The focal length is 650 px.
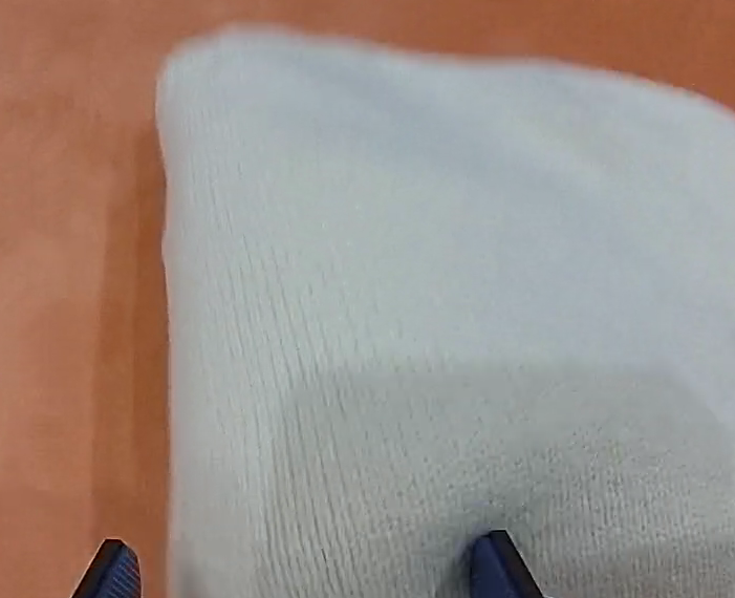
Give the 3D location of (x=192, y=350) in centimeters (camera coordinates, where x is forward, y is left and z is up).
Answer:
(15.4, 4.2, -1.2)

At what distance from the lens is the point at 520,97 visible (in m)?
0.24

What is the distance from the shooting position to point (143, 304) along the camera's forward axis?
24.5 cm

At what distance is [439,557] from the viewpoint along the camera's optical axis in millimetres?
123

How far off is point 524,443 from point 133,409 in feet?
0.46

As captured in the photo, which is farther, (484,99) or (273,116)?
(484,99)

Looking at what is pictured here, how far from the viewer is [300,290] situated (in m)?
0.15

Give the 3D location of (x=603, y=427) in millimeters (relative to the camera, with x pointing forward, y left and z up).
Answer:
(143, -56, -28)

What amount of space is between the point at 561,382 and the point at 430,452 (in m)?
0.04

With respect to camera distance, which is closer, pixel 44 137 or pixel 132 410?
pixel 132 410

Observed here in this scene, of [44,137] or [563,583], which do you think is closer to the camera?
[563,583]

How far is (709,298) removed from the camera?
0.18 metres

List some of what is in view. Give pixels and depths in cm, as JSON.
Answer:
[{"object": "pale white knitted garment", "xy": [471, 336], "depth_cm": 15.1}]

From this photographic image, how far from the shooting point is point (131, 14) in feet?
1.36

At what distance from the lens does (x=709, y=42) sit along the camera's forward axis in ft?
1.33

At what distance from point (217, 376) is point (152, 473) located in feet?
0.25

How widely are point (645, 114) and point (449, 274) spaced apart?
0.466ft

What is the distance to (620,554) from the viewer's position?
0.13 metres
